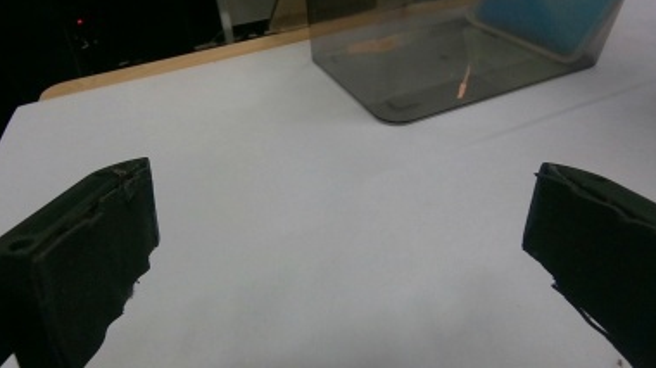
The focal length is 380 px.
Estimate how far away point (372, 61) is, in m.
0.268
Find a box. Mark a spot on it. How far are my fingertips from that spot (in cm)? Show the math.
Where the fingertips would meet: pixel (339, 182), depth ≈ 11.2 cm
Box: pixel (444, 28), depth ≈ 24.6 cm
Ahead = object depth - fingertip depth = 24.6 - 11.2 = 13.4 cm
Right of the fingertips ≈ 8.2 cm
Down from the fingertips ≈ -9.4 cm
Distance = √(ahead² + right² + down²) = √(13.4² + 8.2² + (-9.4)²) = 18.3 cm
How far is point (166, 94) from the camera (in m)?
0.352
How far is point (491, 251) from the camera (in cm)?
18.9
